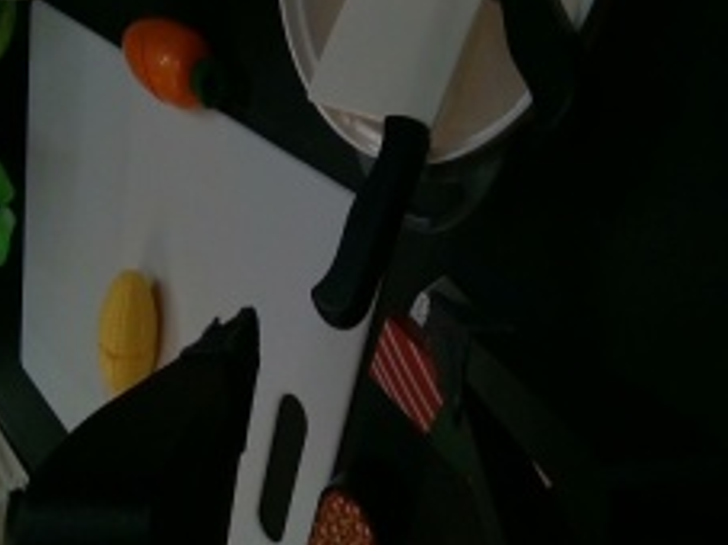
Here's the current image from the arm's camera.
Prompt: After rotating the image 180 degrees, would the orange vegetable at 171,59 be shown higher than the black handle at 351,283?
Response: no

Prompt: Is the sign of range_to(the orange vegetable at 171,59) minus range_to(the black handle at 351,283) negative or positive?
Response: positive

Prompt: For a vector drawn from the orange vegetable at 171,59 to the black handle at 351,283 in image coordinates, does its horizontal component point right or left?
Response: right

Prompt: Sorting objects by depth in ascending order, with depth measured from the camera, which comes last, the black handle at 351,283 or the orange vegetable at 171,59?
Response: the orange vegetable

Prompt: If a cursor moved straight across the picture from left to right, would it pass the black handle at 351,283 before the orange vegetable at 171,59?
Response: no

